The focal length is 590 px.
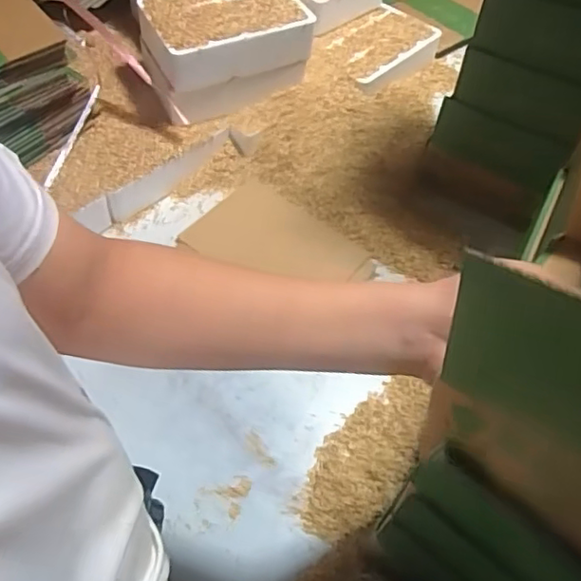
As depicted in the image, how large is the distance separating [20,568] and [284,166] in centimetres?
80.2

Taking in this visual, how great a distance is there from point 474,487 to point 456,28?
1.173 m

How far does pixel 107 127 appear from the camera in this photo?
94.8 cm

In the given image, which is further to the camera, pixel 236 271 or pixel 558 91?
pixel 558 91

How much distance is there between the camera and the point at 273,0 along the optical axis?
0.936m

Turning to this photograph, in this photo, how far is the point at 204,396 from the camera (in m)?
0.781

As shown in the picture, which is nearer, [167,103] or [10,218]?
[10,218]

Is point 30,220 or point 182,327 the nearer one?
point 30,220

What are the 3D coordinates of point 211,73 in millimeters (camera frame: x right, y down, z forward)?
(-125, -340, 888)

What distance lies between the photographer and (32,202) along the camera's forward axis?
0.355 m

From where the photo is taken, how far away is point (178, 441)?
732 millimetres

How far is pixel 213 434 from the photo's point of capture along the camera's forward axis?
750mm

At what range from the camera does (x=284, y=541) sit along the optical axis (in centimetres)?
68.9

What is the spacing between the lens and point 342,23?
3.808 feet

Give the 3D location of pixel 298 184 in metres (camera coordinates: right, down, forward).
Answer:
(0.011, -0.179, 0.978)

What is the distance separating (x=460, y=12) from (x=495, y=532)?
1.227 meters

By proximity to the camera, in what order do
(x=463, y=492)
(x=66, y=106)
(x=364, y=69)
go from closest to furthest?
(x=463, y=492), (x=66, y=106), (x=364, y=69)

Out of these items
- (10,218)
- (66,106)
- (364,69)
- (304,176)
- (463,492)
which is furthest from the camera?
(364,69)

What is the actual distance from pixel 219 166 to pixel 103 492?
2.313 feet

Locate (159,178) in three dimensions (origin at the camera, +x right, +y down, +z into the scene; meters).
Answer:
(-0.225, -0.194, 0.980)

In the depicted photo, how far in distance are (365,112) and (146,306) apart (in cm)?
74.9

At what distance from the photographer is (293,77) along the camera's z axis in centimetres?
97.6

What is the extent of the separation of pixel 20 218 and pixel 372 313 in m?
0.239
